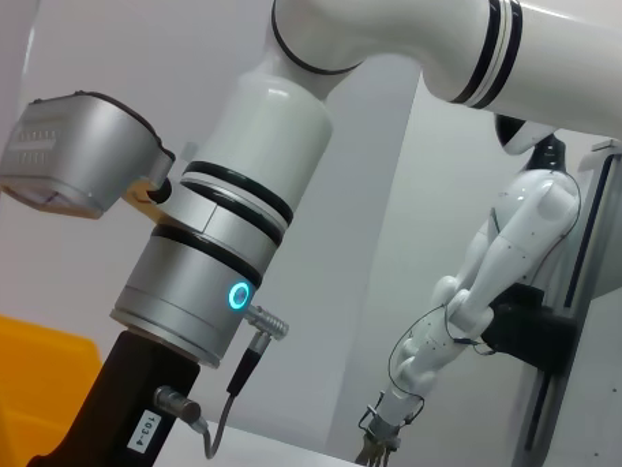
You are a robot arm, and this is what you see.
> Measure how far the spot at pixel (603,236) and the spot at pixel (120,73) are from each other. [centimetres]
Around 149.0 centimetres, point to point.
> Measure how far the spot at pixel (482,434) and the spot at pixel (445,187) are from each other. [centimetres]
Around 73.1 centimetres, point to point.
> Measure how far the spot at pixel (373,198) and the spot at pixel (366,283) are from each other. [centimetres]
Around 8.6 centimetres, point to point.
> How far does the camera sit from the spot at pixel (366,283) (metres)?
0.849 metres, roughly.
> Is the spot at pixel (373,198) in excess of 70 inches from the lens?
No
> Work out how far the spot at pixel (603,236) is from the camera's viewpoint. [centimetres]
Roughly 203.4 centimetres.
